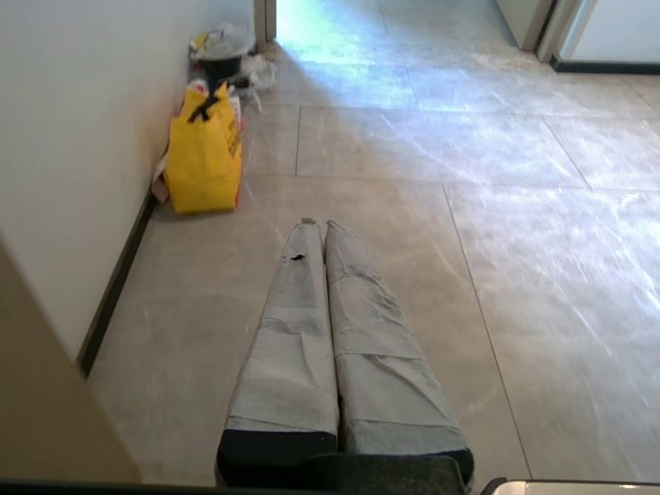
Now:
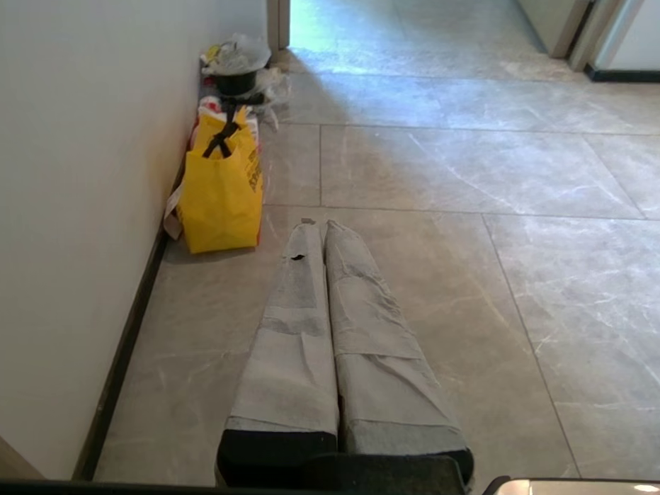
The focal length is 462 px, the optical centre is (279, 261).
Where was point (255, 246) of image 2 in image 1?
[233, 207]
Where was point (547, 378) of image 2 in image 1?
[486, 316]
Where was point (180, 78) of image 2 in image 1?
[170, 62]
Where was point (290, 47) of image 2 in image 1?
[277, 40]
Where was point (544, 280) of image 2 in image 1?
[492, 237]
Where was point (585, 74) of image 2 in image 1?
[550, 65]
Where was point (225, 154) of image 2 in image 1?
[205, 119]
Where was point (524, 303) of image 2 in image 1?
[472, 256]
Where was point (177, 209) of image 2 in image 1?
[164, 174]
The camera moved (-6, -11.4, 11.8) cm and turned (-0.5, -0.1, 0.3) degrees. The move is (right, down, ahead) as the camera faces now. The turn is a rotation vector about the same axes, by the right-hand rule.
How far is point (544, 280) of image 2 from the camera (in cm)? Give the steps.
Same point in image 1: (492, 237)
Lens distortion: small
Corrected for the turn = (492, 237) rotated by (0.5, 0.1, -0.3) degrees = (493, 232)
Disparity in x = 493 − 544 = -51 px
Pixels from centre = 493 − 279 = 214 px
Depth = (focal length × move right − pixels from centre × move ahead) ÷ disparity = (462 × (-6) − 214 × 11.8) ÷ (-51) = (-2772 − 2525.2) ÷ (-51) = -5297.2 ÷ (-51) = 103.9 cm
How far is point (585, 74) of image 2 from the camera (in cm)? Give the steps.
Same point in image 1: (550, 65)
Lens distortion: small
Corrected for the turn = (550, 65) rotated by (0.5, 0.1, -0.3) degrees = (551, 59)
Disparity in x = 551 − 585 = -34 px
Pixels from centre = 551 − 279 = 272 px
Depth = (focal length × move right − pixels from centre × move ahead) ÷ disparity = (462 × (-6) − 272 × 11.8) ÷ (-34) = (-2772 − 3209.6) ÷ (-34) = -5981.6 ÷ (-34) = 175.9 cm
